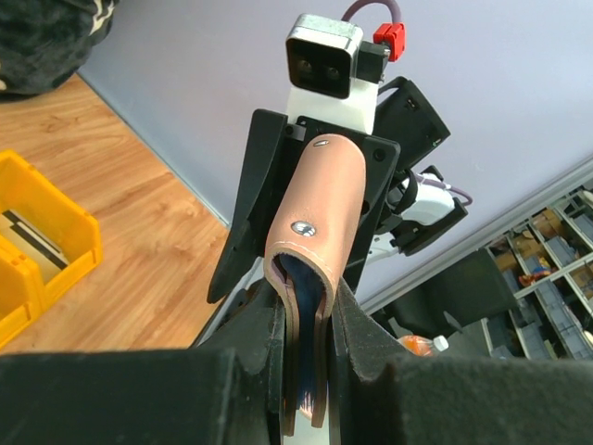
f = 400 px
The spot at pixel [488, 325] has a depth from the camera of 486 centimetres.
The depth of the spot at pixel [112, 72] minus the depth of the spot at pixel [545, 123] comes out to 16 centimetres.
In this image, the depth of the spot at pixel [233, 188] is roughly 96 centimetres.
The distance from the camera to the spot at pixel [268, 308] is 10 centimetres.
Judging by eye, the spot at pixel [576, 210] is 549 centimetres from the camera.
